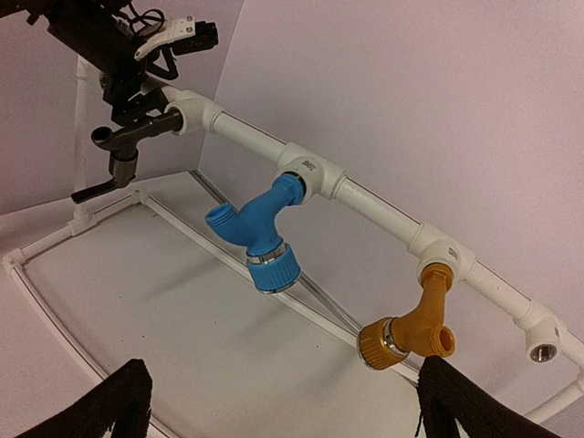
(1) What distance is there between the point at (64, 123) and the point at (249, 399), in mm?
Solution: About 694 mm, straight-line.
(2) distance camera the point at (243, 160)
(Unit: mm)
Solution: Approximately 841 mm.
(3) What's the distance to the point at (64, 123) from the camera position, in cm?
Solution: I'd estimate 57.5 cm.
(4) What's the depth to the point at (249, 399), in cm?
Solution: About 46.9 cm from the camera.
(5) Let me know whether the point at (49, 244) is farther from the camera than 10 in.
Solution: yes
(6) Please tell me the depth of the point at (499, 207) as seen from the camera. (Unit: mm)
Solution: Its depth is about 451 mm.
